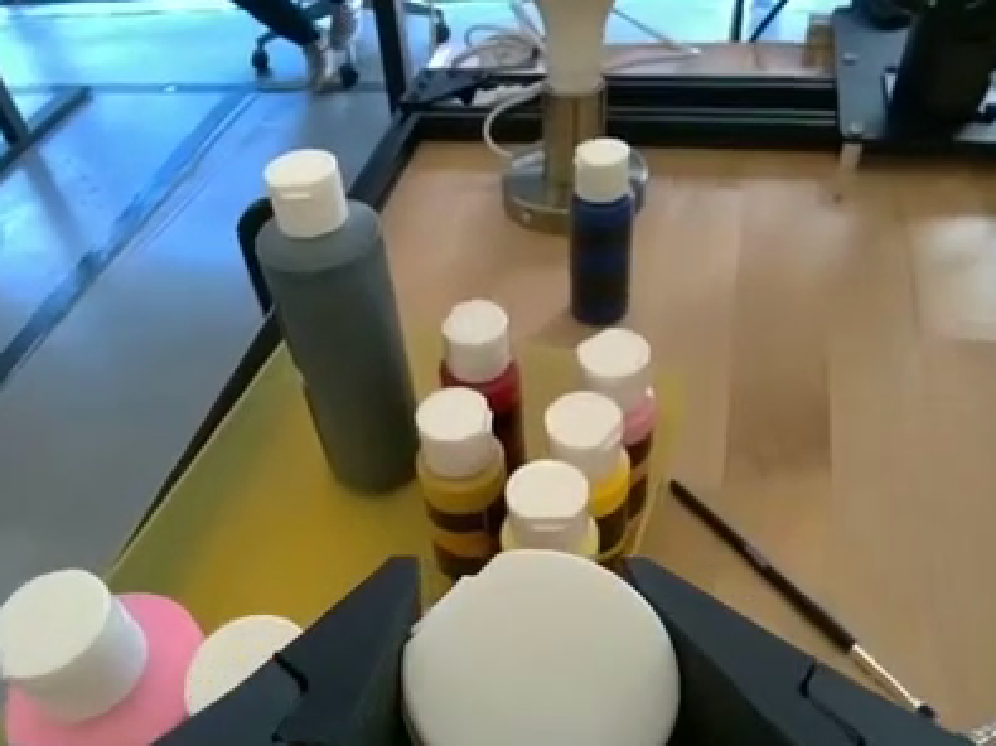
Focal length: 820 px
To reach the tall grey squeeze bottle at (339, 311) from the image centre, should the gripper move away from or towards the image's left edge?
towards

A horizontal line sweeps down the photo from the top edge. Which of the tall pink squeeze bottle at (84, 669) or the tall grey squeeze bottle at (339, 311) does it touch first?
the tall grey squeeze bottle

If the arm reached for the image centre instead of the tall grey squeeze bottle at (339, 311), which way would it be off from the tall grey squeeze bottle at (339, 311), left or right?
right

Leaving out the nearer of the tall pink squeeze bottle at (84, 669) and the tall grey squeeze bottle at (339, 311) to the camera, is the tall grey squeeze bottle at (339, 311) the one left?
yes

